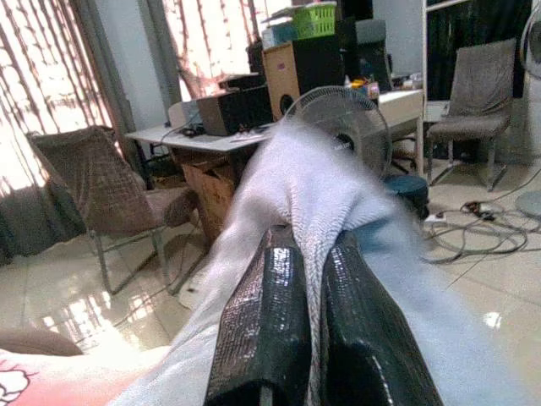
sensor-to-grey fabric seen at 308,190 distance (m): 0.10
the spot at 342,207 z-depth (m): 0.09
lens-to-spot at 304,172 distance (m): 0.11
